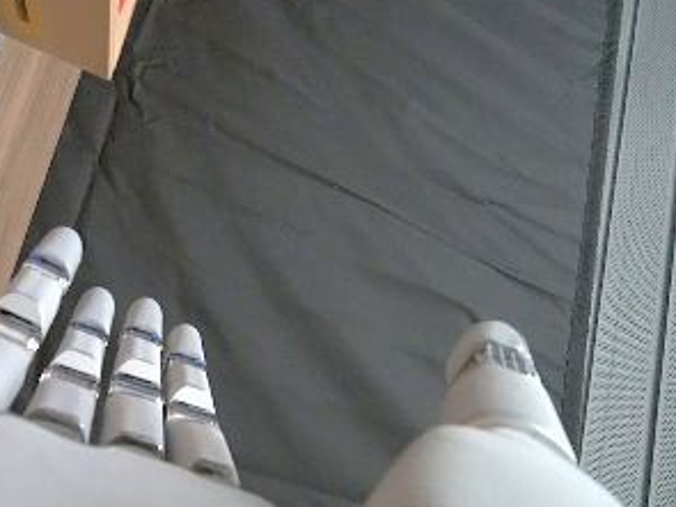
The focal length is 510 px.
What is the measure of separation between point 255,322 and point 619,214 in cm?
161.2

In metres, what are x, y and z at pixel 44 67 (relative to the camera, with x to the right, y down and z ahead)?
(-0.266, -0.159, 0.434)

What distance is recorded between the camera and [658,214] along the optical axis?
1.852 metres

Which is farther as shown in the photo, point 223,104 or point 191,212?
point 223,104

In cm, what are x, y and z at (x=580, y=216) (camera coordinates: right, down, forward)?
(37.9, -4.7, 100.6)

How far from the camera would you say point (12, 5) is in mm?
226

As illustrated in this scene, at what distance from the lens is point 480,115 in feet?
3.099

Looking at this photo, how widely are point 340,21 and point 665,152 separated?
4.720ft

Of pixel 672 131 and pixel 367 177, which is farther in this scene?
pixel 672 131

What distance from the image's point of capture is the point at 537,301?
0.911 meters

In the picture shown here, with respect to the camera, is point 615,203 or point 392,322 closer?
point 392,322

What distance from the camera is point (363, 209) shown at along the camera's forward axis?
30.76 inches

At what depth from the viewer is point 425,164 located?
86.2cm

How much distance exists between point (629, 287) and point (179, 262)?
157.9cm

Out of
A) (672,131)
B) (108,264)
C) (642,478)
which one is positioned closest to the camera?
(108,264)

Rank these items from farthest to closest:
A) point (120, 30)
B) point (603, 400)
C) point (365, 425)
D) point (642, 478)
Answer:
point (603, 400), point (642, 478), point (365, 425), point (120, 30)

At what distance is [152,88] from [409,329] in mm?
467

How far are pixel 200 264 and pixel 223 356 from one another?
112 millimetres

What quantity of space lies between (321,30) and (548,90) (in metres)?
0.431

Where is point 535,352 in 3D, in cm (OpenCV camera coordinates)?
(28.4, 14.6, 87.9)

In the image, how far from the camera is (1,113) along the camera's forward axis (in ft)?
1.147

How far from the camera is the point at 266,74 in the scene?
752 mm

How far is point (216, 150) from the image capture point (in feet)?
2.239
